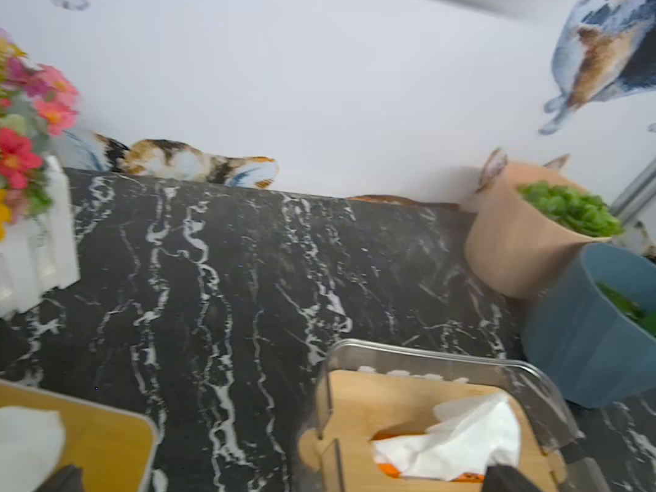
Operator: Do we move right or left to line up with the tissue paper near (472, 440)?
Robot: right
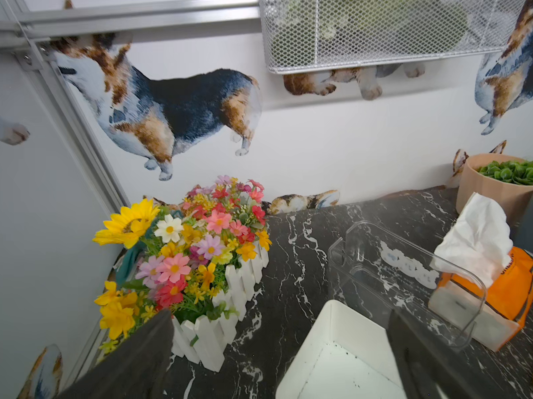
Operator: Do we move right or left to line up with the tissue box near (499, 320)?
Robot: right
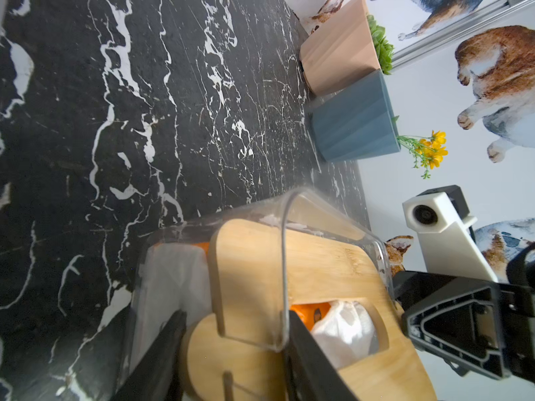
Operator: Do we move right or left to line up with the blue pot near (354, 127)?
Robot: right
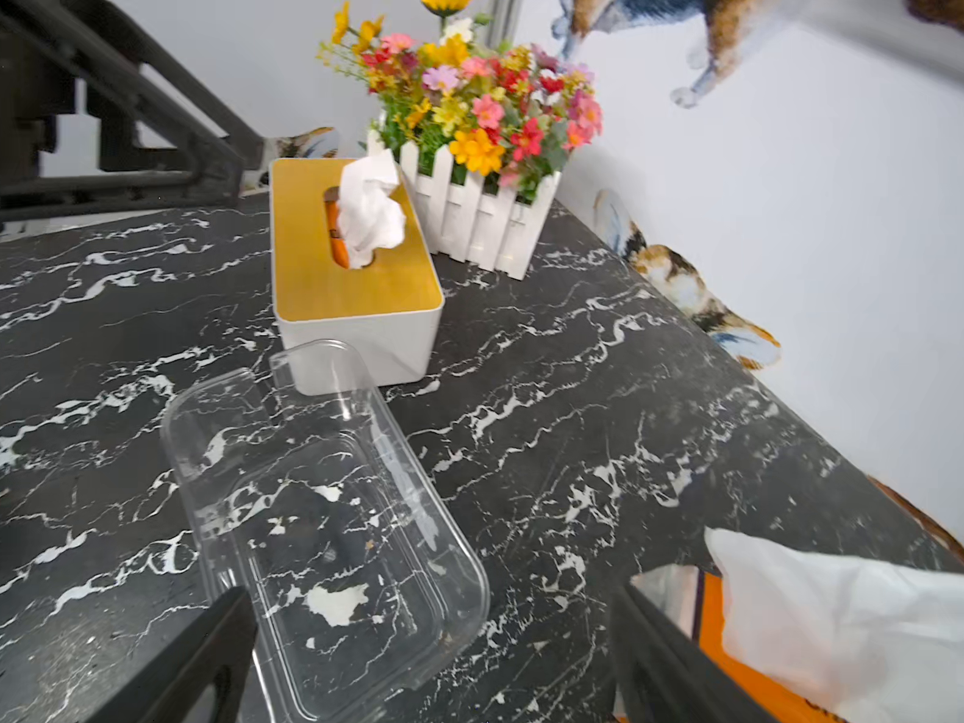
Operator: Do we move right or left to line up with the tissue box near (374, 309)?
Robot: left
